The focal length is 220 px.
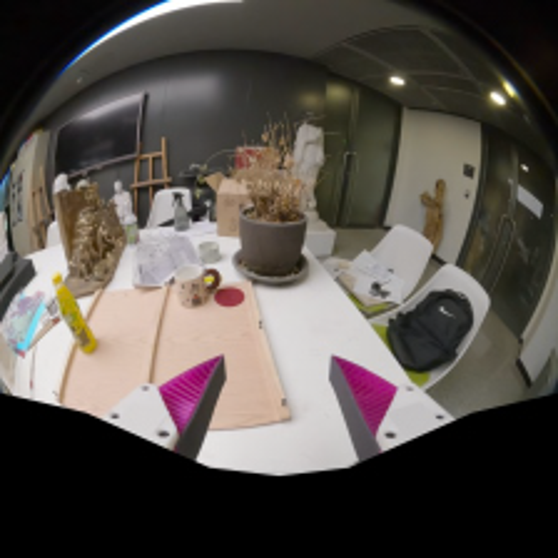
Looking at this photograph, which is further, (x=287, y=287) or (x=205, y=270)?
(x=287, y=287)

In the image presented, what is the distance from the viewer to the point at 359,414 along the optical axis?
0.083 metres

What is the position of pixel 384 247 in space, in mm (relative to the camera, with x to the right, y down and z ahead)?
(752, -217, 1420)

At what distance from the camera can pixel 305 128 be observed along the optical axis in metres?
1.975

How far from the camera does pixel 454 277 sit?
0.867 metres

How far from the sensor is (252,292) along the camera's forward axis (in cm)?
64.0

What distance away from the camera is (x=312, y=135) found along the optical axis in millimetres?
1996

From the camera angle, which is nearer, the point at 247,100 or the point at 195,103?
the point at 195,103

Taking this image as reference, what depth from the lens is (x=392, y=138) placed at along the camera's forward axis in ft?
9.654

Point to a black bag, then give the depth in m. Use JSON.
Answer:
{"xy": [429, 327], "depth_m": 0.786}

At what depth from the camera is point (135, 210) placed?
2.169 meters

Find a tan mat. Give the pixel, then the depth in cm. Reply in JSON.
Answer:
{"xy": [138, 337], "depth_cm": 45.9}

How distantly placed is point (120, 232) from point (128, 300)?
54.5 centimetres

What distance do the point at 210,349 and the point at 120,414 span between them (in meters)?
0.430

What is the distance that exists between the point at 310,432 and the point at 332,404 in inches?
3.08

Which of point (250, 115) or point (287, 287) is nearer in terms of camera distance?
point (287, 287)

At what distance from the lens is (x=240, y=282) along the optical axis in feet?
2.307

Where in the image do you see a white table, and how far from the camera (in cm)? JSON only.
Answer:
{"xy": [287, 349], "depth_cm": 49.9}

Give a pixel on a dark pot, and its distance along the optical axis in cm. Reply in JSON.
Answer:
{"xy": [272, 237], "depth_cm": 63.8}

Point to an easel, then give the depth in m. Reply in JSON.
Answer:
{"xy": [150, 175], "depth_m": 2.013}

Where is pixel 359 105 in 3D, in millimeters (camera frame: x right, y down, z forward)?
(1305, -2797, 2486)

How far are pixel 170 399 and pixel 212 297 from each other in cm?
56.1
